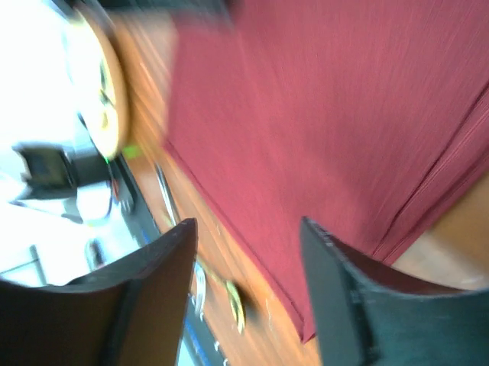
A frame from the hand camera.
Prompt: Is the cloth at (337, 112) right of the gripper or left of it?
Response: Right.

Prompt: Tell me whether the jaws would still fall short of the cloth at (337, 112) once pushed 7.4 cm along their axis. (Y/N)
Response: N.

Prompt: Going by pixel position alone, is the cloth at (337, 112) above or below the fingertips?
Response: Above.

